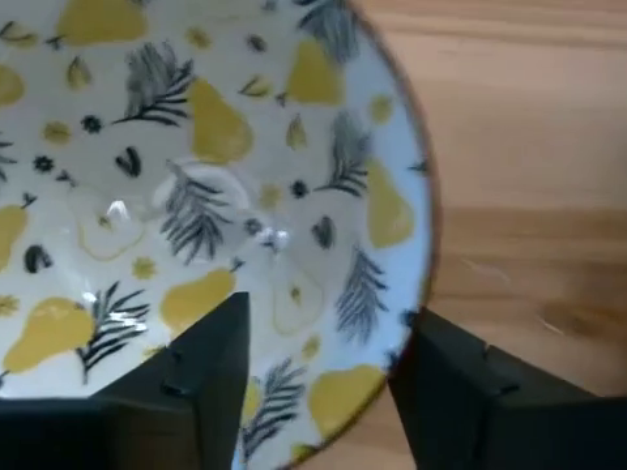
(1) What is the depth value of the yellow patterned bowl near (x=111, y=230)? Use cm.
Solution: 11.5 cm
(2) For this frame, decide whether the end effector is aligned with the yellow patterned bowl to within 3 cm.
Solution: No
